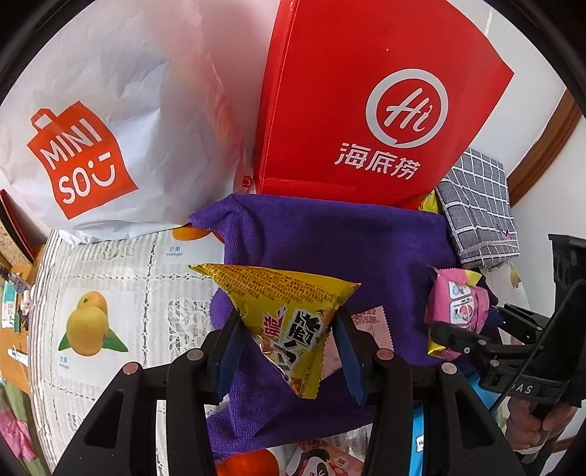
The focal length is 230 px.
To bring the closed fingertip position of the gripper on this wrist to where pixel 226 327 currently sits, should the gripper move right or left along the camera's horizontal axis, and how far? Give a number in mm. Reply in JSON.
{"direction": "left", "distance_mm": 27}

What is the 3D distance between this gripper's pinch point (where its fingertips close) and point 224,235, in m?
0.099

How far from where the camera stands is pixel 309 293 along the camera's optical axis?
103 mm

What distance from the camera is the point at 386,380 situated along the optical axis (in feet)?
0.205

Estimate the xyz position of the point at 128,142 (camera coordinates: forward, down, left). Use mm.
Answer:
(104, -72, 104)

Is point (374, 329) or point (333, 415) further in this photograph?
point (374, 329)

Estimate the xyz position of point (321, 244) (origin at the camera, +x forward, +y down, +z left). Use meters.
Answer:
(0.237, -0.011, -0.034)

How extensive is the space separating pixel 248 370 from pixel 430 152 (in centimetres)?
26.2

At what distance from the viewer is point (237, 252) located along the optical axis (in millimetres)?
183

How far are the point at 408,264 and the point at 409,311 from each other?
0.060 metres

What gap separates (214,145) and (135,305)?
158 mm

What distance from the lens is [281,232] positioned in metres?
0.227

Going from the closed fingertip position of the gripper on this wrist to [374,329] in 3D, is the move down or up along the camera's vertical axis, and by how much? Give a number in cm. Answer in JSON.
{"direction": "down", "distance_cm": 3.1}

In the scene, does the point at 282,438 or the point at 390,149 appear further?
the point at 390,149

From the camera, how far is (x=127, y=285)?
17.4 centimetres

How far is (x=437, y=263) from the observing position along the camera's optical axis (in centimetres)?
25.7

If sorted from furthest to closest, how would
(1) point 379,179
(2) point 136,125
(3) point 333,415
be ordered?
(1) point 379,179 → (3) point 333,415 → (2) point 136,125

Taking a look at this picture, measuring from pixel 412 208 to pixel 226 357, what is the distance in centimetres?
29.8

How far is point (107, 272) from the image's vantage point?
17.3 cm

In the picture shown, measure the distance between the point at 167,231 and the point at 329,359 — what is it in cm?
19.9

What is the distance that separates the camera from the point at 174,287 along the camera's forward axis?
18.5cm

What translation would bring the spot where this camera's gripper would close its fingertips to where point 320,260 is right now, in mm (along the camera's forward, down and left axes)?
(97, -28, -32)

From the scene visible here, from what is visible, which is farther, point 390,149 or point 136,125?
point 390,149

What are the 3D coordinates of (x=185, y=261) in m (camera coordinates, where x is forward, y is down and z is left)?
(0.200, 0.007, 0.099)

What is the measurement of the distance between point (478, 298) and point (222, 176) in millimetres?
256

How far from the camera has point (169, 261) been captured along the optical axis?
0.197m

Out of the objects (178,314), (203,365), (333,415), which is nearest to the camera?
(203,365)
